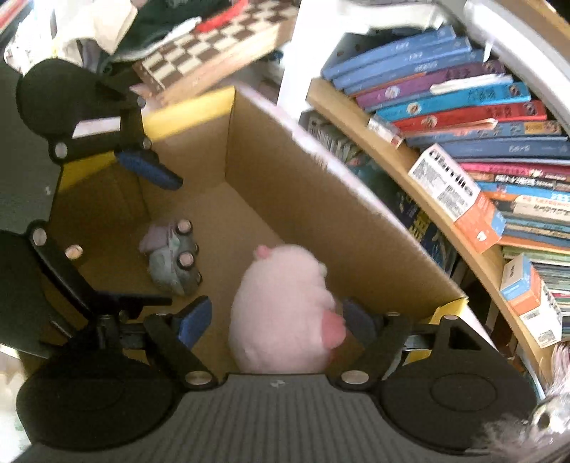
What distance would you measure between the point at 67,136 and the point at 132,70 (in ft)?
1.311

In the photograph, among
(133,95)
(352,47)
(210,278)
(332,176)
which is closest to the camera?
(133,95)

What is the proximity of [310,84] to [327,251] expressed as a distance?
310 mm

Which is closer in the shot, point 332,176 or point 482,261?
point 332,176

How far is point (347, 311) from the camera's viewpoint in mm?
127

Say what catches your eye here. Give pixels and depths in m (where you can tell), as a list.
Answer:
- pink plush pig (285,310)
- chessboard (213,46): 0.310 m
- grey-blue toy truck (175,256): 0.194 m

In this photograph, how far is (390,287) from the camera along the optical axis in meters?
0.173

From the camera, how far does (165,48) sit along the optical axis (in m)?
0.336

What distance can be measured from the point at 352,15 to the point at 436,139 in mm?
202

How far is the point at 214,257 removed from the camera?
0.243 m

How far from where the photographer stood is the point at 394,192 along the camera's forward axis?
1.348ft

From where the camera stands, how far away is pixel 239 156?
0.788 ft

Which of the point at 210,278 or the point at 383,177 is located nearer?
the point at 210,278

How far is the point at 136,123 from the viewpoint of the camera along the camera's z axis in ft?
0.431

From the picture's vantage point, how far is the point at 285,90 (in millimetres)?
364

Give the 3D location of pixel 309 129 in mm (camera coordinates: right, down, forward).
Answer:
(57, -187, 434)

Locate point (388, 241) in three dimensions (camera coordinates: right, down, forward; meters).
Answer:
(0.071, 0.003, 0.159)

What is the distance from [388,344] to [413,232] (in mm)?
383
